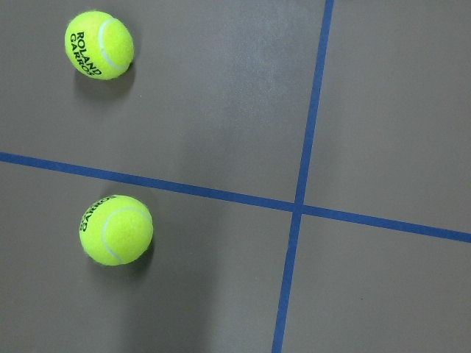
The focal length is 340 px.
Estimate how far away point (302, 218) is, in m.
0.376
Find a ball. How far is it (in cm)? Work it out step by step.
Position in the image: (116, 228)
Endpoints: (79, 230), (152, 230)
Span in pixels = 152 - 79 = 73 px
Actual span ≈ 6.6 cm
Depth = focal length × actual span / span in pixels = 340 × 6.6 / 73 = 30.7 cm
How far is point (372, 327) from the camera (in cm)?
36.2
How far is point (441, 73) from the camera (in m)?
0.400
